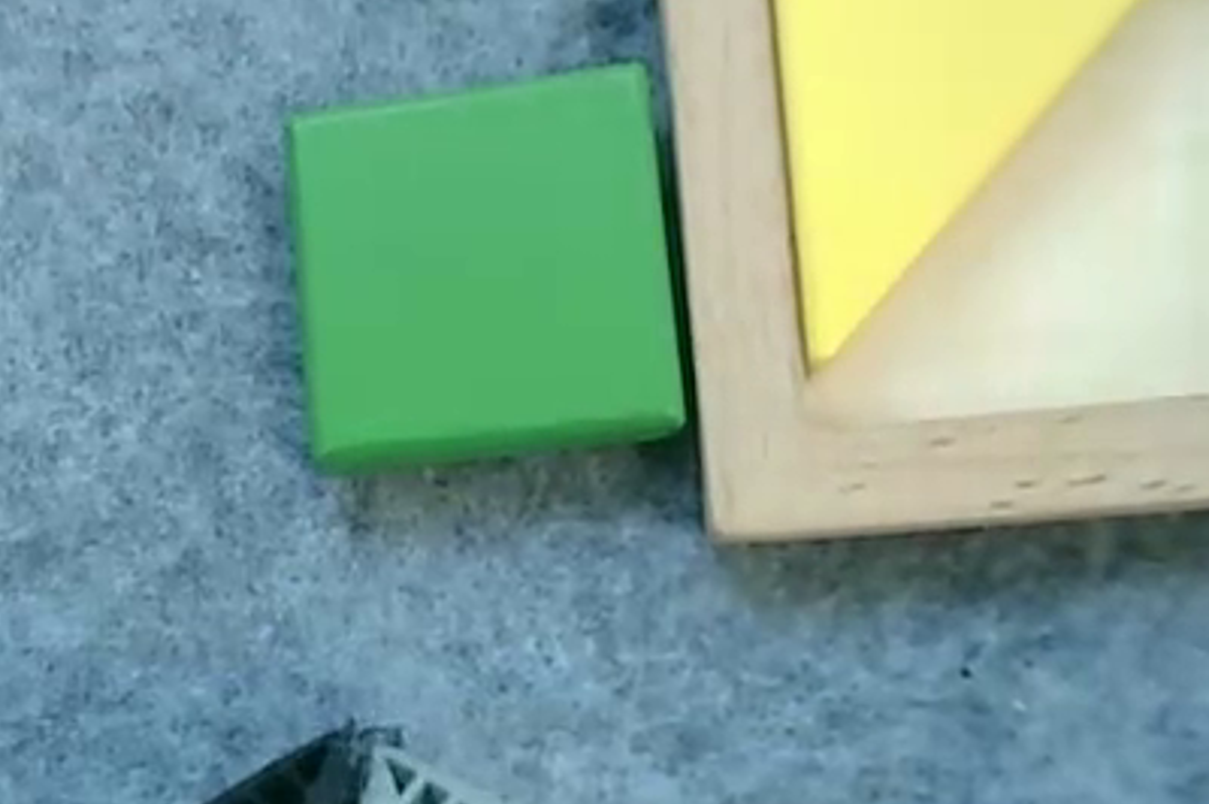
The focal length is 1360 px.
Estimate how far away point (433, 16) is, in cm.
13.6
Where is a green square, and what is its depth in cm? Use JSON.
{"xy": [488, 264], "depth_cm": 12.3}
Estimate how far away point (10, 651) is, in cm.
13.6
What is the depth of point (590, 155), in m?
0.123
